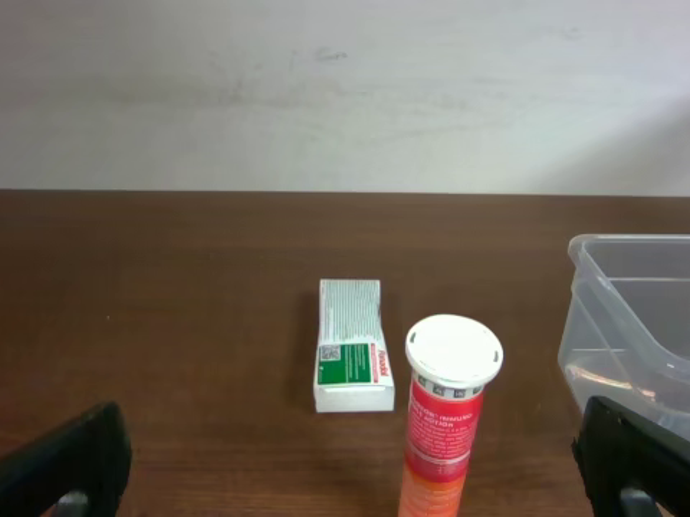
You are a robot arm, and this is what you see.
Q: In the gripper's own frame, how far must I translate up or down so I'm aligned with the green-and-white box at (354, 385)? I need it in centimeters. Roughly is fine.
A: You'd move 13 cm down.
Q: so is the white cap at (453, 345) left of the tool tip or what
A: No.
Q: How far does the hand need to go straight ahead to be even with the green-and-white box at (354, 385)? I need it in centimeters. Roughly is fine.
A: It's 16 cm.
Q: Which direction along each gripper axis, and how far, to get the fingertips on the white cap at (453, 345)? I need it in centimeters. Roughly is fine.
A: Move 3 cm right, 3 cm down and 6 cm forward.
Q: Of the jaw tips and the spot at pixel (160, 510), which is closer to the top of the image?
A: The jaw tips are closer to the top edge than the spot at pixel (160, 510).
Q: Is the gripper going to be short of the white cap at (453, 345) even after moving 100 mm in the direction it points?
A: No.
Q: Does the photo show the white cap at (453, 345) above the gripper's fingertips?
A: Yes.
